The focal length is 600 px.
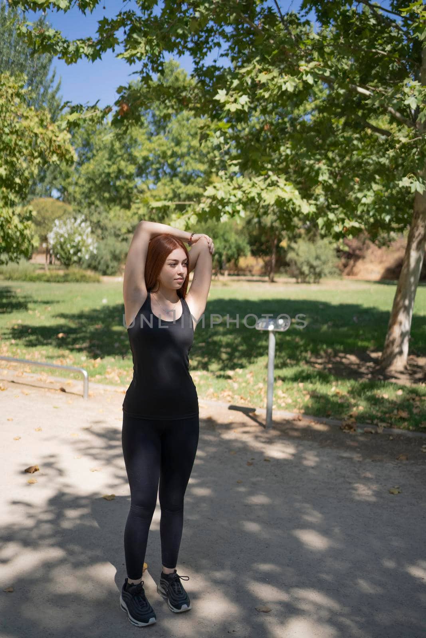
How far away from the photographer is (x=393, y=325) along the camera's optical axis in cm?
1025

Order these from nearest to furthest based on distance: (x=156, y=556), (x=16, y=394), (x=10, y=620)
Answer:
(x=10, y=620)
(x=156, y=556)
(x=16, y=394)

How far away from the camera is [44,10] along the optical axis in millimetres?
8758

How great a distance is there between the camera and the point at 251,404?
8094mm

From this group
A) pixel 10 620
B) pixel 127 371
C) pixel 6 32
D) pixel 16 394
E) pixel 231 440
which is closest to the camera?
pixel 10 620

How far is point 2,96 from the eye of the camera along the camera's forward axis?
48.2 ft

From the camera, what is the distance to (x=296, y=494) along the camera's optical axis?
5012 mm

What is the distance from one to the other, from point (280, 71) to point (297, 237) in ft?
87.9

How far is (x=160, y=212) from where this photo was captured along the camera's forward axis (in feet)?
33.5

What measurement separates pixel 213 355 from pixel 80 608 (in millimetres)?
8740

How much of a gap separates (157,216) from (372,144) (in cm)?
389

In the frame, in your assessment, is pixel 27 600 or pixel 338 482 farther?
pixel 338 482

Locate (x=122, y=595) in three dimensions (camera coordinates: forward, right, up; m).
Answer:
(3.20, -0.48, -1.47)

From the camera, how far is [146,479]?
9.96 ft

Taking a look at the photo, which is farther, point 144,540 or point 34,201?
point 34,201

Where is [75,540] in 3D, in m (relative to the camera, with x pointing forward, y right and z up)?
(3.99, -0.91, -1.47)

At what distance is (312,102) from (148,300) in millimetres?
8886

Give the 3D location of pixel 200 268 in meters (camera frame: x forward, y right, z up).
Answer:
(3.30, -0.07, 0.28)

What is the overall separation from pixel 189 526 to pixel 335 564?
1.09m

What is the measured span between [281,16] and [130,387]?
8329 millimetres

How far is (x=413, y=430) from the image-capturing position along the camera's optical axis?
23.1ft

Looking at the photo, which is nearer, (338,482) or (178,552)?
(178,552)

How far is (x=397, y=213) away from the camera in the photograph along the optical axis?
10859 mm
